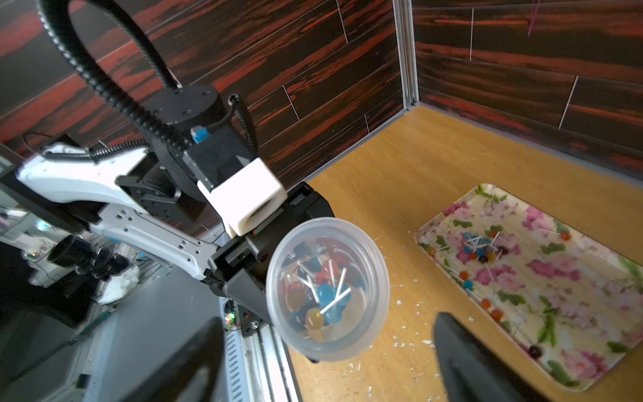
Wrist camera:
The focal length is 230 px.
Question: Which has the lower depth value, the spot at (343, 75) or the spot at (169, 18)?
Answer: The spot at (169, 18) is the nearer one.

Question: How much farther away does the spot at (425, 161) sit than the spot at (243, 220)?
Answer: 508 mm.

Question: Give me the direct distance from the spot at (104, 235) to the spot at (169, 18).
Answer: Around 434 mm.

Question: Based on this photo, what's the distance between the spot at (299, 91) and the spot at (243, 220)?
Answer: The distance is about 649 mm.

Question: The spot at (425, 161) is how far from the spot at (343, 75)?
Answer: It's about 357 mm.

